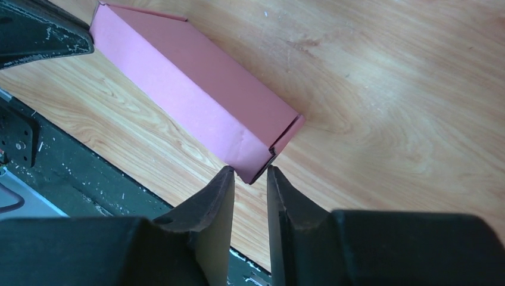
the pink box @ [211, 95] left-right relation to gripper: left
depth to the pink box (mm): 131
